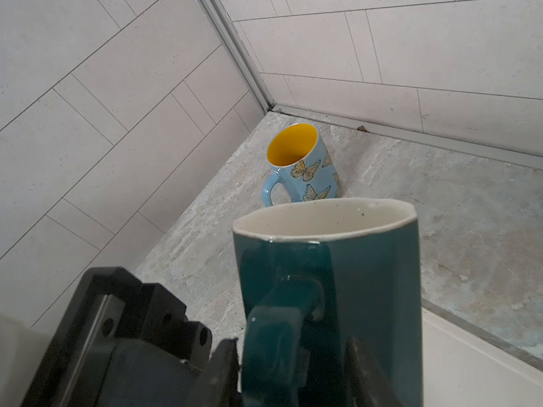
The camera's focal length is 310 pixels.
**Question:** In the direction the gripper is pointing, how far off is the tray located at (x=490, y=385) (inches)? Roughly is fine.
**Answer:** 5 in

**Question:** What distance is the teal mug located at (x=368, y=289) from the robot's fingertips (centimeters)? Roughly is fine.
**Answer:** 3 cm

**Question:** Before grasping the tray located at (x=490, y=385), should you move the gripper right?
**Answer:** Yes

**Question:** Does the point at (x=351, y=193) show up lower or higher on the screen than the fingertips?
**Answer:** Higher

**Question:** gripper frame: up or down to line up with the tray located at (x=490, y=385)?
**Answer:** Down

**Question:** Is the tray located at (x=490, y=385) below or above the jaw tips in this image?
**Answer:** Below

